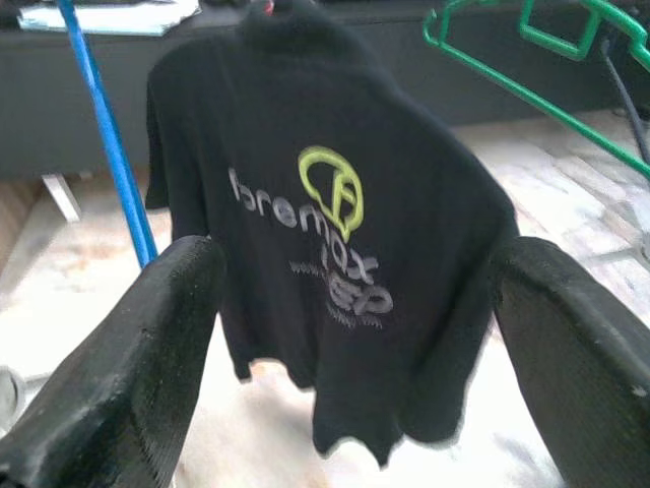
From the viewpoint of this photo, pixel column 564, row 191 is 53.8 inches away.
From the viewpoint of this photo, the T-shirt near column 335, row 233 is 13.5 inches away.
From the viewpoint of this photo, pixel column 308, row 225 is 14.8 inches away.
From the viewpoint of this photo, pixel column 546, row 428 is 3.2 inches away.
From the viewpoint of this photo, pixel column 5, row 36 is 32.3 inches away.
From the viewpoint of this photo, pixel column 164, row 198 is 19.5 inches away.
